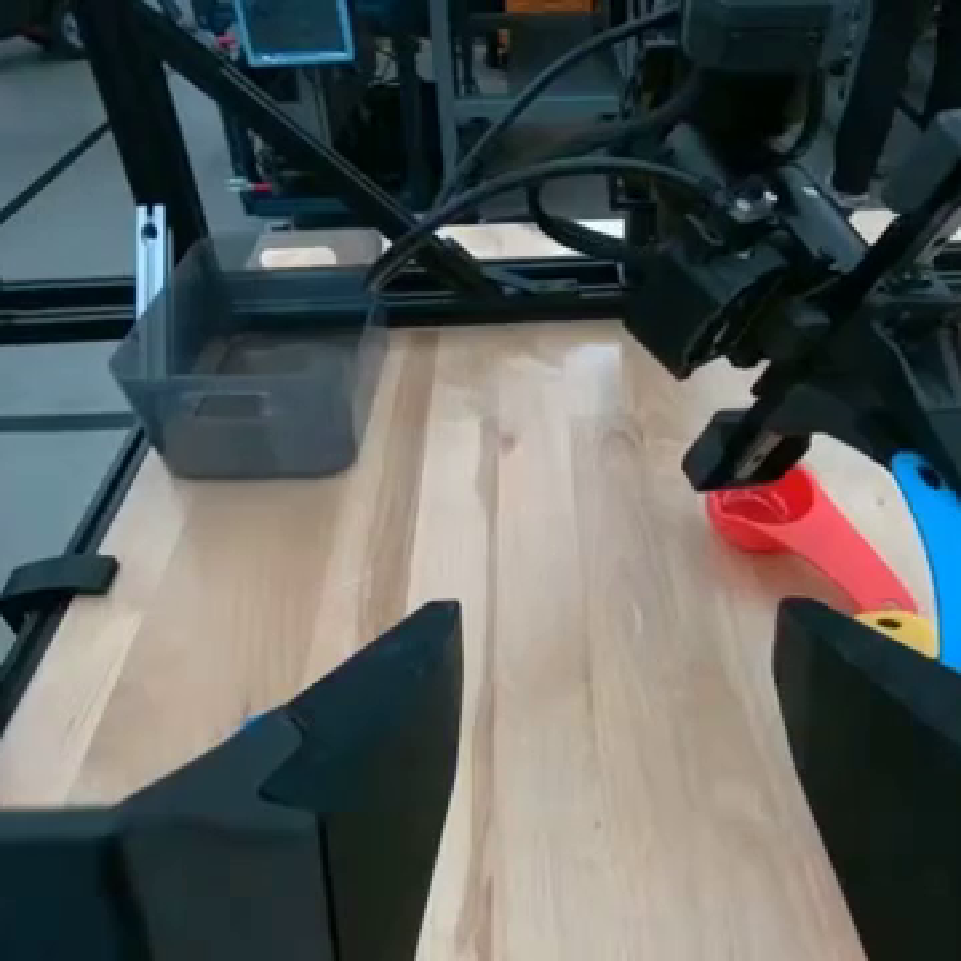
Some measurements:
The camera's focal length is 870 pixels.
The red measuring cup — left of the gripper or not? Answer: no
If the hand keeps moving straight where it points, how far until the fingertips are level with the red measuring cup, in cm? Leave out the unit. Answer: 33.5
